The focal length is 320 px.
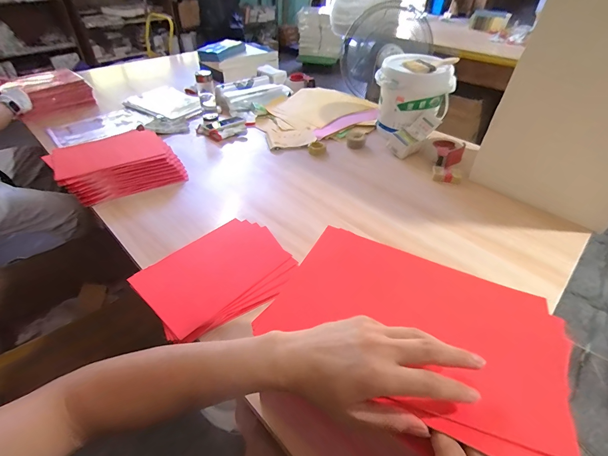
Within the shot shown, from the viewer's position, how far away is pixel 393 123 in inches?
47.85

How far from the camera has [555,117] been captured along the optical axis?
0.84 metres

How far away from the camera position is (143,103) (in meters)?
1.51

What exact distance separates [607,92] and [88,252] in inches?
67.81

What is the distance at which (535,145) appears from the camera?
0.90m

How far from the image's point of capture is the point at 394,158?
1142mm

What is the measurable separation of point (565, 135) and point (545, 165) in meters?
0.09

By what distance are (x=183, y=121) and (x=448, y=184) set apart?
1050mm

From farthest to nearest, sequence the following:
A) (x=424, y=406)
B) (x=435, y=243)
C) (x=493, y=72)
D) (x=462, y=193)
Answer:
(x=493, y=72) > (x=462, y=193) > (x=435, y=243) > (x=424, y=406)

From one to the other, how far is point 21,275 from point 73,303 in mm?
204

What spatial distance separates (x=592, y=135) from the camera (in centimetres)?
81.0

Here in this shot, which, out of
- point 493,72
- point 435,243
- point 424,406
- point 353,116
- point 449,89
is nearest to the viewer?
point 424,406

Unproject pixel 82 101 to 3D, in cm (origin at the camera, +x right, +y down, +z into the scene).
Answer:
(-96.2, -55.0, 138.9)

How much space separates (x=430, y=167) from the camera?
1.10 meters

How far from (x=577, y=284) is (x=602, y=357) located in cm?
43.2

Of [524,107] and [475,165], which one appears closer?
[524,107]

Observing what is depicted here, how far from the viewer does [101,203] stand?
92.2cm

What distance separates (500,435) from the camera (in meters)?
0.26

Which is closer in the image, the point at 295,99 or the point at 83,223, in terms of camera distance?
the point at 83,223

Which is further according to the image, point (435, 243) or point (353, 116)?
point (353, 116)

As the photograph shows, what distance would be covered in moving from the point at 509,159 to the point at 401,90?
0.42 m

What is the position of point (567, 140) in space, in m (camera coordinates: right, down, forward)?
(0.699, -0.232, 0.849)

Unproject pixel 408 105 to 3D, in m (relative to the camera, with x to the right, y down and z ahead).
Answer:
(0.376, -0.440, 1.151)
